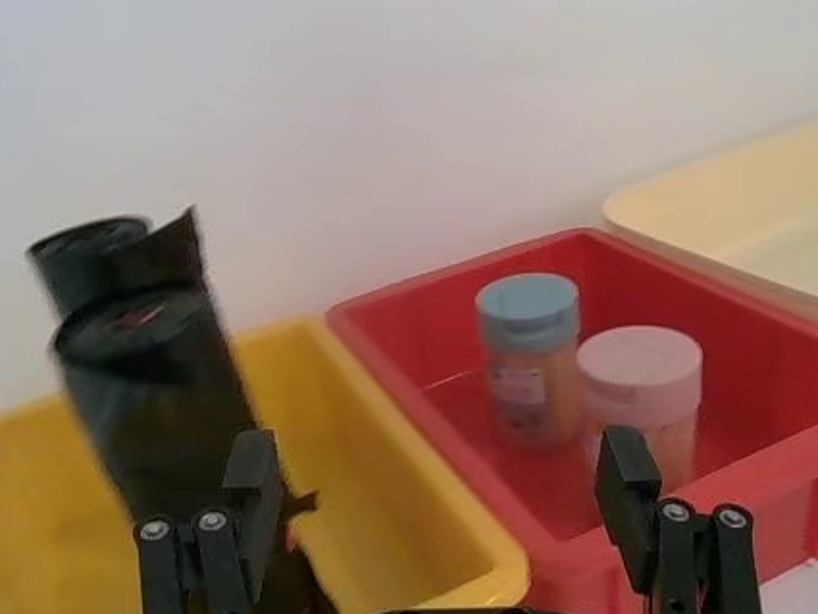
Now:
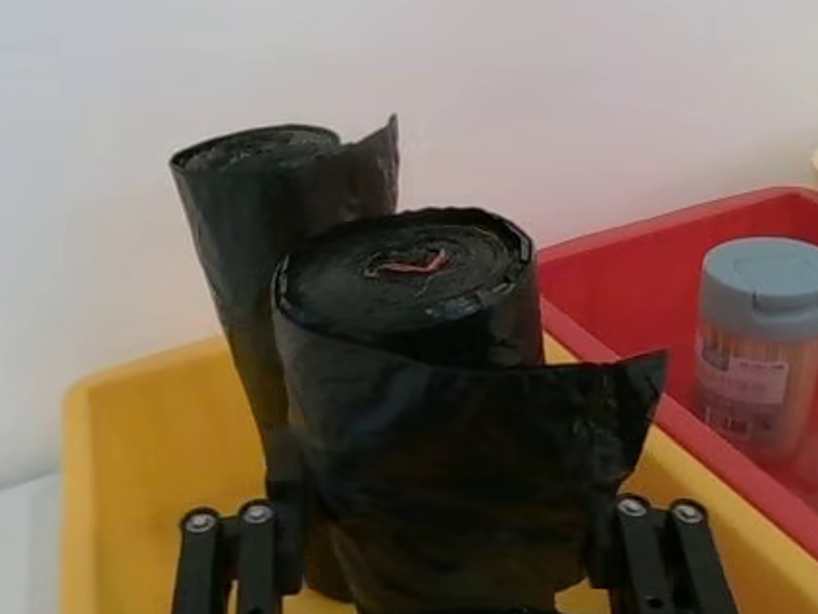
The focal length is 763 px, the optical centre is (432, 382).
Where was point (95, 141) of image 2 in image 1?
[0, 228]
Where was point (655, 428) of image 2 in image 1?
[407, 423]
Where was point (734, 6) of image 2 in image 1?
[537, 83]
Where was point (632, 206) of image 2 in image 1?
[470, 250]
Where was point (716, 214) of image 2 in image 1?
[520, 255]
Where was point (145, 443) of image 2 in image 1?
[47, 465]
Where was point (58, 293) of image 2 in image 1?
out of view
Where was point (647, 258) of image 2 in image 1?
[463, 294]
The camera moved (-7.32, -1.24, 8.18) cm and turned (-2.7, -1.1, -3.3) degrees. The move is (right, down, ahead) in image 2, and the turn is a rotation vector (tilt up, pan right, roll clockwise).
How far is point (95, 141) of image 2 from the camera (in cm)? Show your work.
Match in image 1: (0, 228)
Lens distortion: small
Without the rotation = (0, 228) rotated by (2.7, 1.1, 3.3) degrees = (25, 168)
Disparity in x = 25 - 95 = -70 px
Pixels from centre = 25 - 432 = -407 px
Depth = (focal length * move right - pixels from centre * move ahead) / disparity = (763 * (-7.32) - (-407) * 8.18) / (-70) = (-5585.16 - (-3329.26)) / (-70) = -2255.9 / (-70) = 32.2 cm
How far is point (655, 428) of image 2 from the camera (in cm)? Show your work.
Match in image 1: (407, 423)
Lens distortion: small
Without the rotation = (407, 423) rotated by (2.7, 1.1, 3.3) degrees = (420, 386)
Disparity in x = 420 - 655 = -235 px
Pixels from centre = 420 - 432 = -12 px
Depth = (focal length * move right - pixels from centre * move ahead) / disparity = (763 * (-7.32) - (-12) * 8.18) / (-235) = (-5585.16 - (-98.16)) / (-235) = -5487 / (-235) = 23.3 cm
